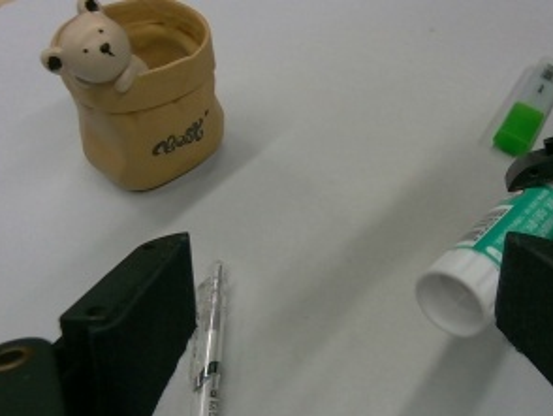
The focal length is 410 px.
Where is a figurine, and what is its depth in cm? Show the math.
Position in the image: (91, 51)
Edges: (72, 74), (120, 27)
Span in pixels = √((120 - 72)² + (74 - 27)²) = 67 px
Real span ≈ 2.9 cm
Depth = focal length × real span / span in pixels = 410 × 2.9 / 67 = 17.7 cm
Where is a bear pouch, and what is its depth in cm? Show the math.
Position in the image: (151, 121)
Edges: (80, 116), (213, 64)
Span in pixels = √((213 - 80)² + (116 - 64)²) = 143 px
Real span ≈ 7.4 cm
Depth = focal length × real span / span in pixels = 410 × 7.4 / 143 = 21.2 cm
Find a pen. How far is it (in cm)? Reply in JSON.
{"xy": [213, 304], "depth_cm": 20.7}
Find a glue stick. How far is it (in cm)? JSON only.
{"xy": [456, 287], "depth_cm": 13.2}
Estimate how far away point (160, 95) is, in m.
0.202
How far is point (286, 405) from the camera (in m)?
0.189
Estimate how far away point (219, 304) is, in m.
0.208
